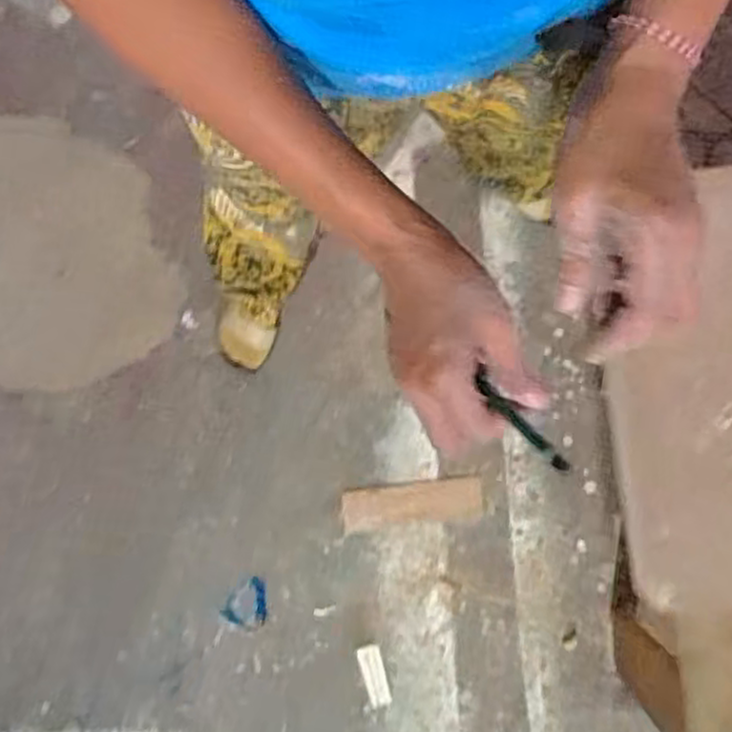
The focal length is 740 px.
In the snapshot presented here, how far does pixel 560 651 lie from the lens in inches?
45.40

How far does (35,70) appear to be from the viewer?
1276 millimetres

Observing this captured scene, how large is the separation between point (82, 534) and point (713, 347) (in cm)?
109.3

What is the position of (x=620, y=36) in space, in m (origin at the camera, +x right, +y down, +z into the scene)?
(0.111, -0.143, 0.297)

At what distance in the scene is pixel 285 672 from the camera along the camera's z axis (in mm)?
1213

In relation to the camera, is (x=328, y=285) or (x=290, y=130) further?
(x=328, y=285)

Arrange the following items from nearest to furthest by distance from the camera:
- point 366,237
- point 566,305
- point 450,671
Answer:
1. point 566,305
2. point 366,237
3. point 450,671

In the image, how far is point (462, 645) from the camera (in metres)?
1.175

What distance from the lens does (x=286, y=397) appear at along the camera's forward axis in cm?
120.3

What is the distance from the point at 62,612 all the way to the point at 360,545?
47.2cm

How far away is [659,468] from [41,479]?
3.590 feet

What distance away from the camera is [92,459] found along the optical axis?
1250 millimetres

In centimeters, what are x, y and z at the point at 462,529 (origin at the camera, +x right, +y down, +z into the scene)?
(15.1, 23.9, 117.5)

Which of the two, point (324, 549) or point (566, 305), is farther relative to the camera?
point (324, 549)

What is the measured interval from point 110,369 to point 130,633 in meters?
0.402

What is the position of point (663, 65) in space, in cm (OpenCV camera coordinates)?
(12.9, -13.0, 29.6)

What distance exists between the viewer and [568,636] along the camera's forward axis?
115.2cm

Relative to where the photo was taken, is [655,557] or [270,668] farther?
[270,668]

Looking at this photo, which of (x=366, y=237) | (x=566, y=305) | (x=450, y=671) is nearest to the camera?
(x=566, y=305)

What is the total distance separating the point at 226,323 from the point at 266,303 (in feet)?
0.312

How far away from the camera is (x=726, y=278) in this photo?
39.2cm

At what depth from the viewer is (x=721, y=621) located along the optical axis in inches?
15.32

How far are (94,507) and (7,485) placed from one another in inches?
5.83
